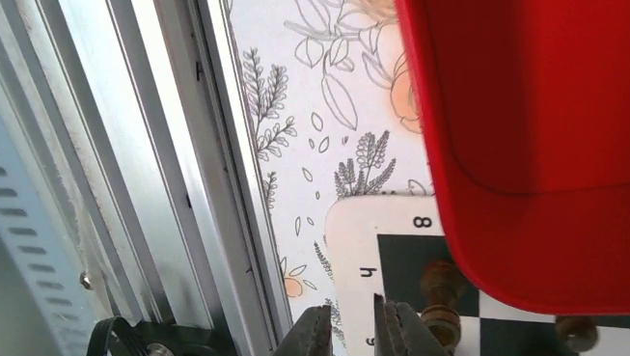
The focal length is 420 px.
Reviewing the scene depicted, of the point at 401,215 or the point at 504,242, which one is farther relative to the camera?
the point at 401,215

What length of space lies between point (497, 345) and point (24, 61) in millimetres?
213

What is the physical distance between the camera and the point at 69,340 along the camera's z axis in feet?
0.828

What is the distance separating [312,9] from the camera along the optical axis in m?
0.129

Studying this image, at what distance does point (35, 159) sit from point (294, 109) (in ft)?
0.395

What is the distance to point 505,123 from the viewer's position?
121mm

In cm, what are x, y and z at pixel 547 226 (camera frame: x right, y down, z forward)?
(6.4, 1.3, 10.9)

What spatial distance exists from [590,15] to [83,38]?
0.166 meters

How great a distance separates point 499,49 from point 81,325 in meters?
0.252

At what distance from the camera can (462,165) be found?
0.131 meters

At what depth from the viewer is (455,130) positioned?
12.7 cm

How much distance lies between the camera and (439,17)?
0.115 meters

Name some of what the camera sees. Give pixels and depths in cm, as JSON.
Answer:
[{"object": "rail", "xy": [135, 139], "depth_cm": 17.1}, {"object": "board", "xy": [351, 236], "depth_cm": 16.0}, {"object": "red tray", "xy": [598, 91], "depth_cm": 10.9}]

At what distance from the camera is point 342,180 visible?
0.499ft

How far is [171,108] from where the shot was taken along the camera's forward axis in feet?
0.521

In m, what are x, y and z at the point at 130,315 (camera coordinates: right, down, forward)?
(-0.094, 0.071, 0.220)

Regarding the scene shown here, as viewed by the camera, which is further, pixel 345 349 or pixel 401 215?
pixel 345 349

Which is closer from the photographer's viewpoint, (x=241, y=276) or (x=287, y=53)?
(x=287, y=53)
